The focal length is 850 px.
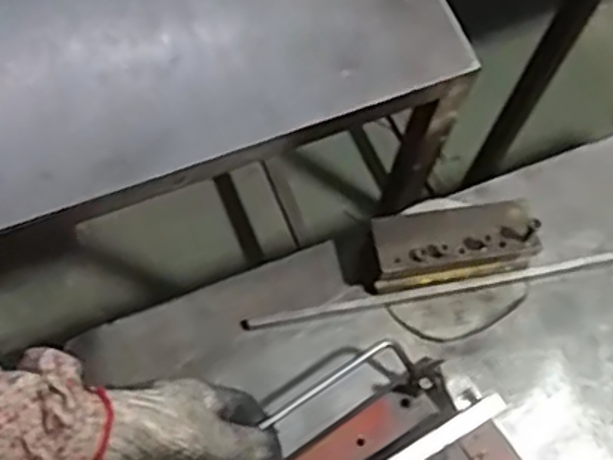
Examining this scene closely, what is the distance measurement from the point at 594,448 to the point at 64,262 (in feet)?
3.092

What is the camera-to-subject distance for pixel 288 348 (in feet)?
2.023

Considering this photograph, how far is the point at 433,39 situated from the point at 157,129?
190 mm

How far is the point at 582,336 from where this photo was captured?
63.5cm

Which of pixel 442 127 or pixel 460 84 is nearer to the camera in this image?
pixel 460 84

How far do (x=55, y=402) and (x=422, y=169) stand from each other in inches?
14.15

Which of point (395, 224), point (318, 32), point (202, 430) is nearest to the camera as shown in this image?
point (202, 430)

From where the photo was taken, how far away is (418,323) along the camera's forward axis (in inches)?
24.63

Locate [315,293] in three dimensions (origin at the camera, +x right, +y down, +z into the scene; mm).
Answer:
(7, 48, 639)

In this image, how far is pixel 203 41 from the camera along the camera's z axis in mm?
548

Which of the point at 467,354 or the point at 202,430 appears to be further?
the point at 467,354

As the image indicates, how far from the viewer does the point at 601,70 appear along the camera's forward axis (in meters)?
1.496

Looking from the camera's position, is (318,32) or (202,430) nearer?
(202,430)

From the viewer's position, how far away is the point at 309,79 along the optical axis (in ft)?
1.747

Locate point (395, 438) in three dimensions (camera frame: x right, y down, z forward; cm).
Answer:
(6.1, 14.2, 57.8)

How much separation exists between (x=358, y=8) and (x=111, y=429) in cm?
31.4

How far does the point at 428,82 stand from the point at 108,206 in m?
0.221

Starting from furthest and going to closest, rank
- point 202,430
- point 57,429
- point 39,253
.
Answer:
point 39,253 → point 202,430 → point 57,429

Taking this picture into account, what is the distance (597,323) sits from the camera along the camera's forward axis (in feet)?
2.095

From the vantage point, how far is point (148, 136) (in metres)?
0.515

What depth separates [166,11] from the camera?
0.560m

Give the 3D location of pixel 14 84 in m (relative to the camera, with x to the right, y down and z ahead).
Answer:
(-0.186, -0.092, 0.534)

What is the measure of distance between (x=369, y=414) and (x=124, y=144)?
25.0cm
